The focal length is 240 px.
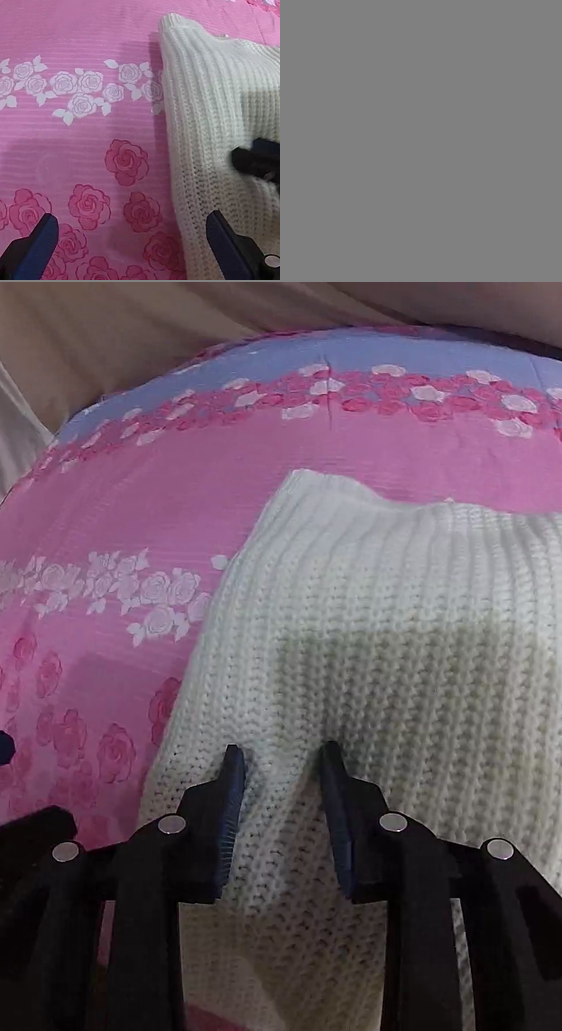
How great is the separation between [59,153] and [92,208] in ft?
0.176

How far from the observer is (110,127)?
20.7cm

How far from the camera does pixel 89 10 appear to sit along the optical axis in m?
0.256

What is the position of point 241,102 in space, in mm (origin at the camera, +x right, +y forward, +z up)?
(91, 198, 34)

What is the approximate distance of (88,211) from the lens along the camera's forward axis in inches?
7.01

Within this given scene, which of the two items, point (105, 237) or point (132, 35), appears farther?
point (132, 35)

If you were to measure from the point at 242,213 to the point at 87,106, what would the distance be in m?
0.159

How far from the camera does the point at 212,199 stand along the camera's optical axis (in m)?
0.169

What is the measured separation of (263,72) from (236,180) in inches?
4.66

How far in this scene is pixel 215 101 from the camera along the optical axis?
0.194 meters

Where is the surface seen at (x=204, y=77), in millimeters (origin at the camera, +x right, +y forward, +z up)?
(58, 203, 56)

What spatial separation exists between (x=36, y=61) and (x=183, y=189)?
18.6cm

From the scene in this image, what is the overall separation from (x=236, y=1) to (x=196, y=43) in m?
0.210

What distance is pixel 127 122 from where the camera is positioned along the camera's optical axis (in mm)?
212

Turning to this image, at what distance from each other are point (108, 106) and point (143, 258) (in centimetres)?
13.5

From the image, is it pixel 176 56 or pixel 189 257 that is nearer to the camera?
pixel 189 257

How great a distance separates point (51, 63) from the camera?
22.0 cm

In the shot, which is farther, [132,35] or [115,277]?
[132,35]

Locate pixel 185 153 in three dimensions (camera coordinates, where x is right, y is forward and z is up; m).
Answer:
(0.036, 0.186, -0.010)

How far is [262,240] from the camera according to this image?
0.156 meters

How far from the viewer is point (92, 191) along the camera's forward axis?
184mm
